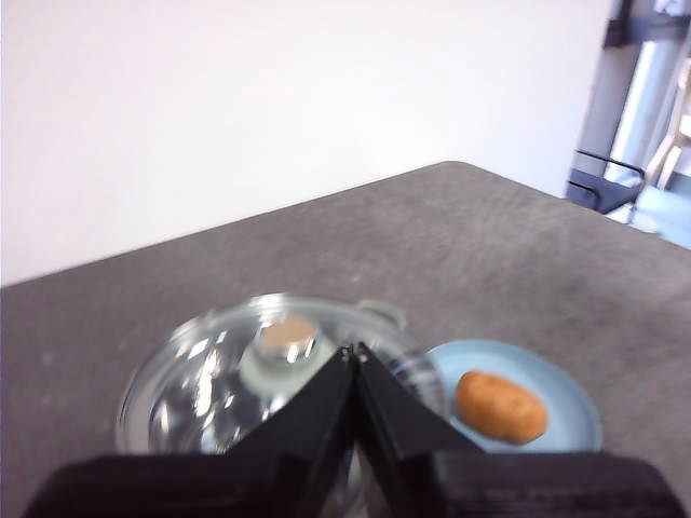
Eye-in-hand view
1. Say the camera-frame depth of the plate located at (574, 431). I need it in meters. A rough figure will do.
roughly 0.52 meters
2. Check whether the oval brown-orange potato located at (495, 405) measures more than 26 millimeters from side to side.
yes
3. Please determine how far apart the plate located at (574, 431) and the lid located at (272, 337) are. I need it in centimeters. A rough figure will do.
roughly 36 centimeters
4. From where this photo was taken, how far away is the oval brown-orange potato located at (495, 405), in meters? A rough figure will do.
roughly 0.49 meters
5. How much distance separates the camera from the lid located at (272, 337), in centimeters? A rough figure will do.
roughly 35 centimeters
